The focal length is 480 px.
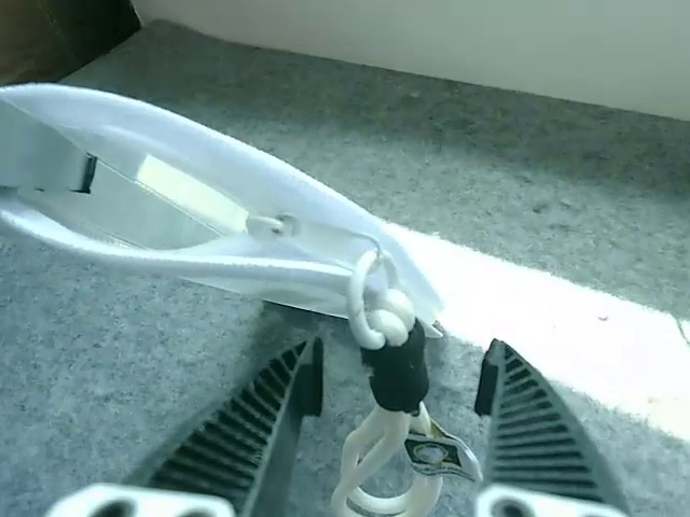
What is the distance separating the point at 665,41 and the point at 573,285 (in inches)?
8.05

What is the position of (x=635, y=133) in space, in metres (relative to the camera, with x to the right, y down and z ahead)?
(0.219, -0.099, 0.384)

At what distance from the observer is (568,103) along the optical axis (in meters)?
0.422

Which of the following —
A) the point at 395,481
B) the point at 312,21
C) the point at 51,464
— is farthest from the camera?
the point at 312,21

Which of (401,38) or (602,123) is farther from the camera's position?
(401,38)

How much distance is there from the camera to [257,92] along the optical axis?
50.8 cm

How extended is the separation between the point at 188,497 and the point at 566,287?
275 mm

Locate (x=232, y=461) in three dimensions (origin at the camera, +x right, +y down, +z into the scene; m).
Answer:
(-0.023, 0.037, 0.089)

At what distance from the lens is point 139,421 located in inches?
11.28

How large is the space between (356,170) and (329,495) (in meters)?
0.251

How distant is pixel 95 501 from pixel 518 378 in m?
0.080

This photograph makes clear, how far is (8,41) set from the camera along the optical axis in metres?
0.573

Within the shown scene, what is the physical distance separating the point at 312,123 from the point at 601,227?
0.875 feet

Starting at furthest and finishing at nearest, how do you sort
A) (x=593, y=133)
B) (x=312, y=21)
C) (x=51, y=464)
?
1. (x=312, y=21)
2. (x=593, y=133)
3. (x=51, y=464)

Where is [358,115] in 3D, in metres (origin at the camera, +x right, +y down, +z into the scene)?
(0.001, -0.134, 0.456)

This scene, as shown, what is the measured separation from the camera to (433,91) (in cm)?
46.5

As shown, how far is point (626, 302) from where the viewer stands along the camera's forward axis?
290 mm

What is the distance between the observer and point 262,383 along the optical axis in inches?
4.30

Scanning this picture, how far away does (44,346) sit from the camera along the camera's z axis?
1.075 ft

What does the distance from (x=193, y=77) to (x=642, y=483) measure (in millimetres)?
545

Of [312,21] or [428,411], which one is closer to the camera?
[428,411]

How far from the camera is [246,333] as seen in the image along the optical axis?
1.035ft
